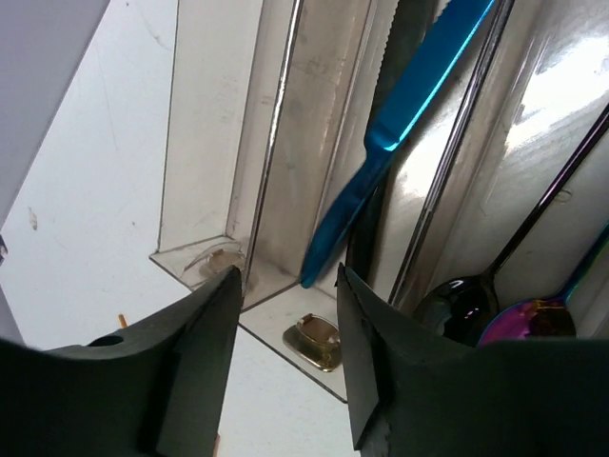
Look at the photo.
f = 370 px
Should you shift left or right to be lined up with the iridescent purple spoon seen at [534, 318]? Right
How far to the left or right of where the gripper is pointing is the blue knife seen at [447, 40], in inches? Right by 2.7 in
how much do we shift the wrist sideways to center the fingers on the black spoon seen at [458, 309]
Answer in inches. Right by 3.2 in
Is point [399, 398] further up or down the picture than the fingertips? Down
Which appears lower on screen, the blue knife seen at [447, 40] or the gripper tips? The gripper tips
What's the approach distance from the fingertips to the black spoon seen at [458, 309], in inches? 0.2 in
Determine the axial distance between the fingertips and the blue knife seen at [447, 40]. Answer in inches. 3.6 in
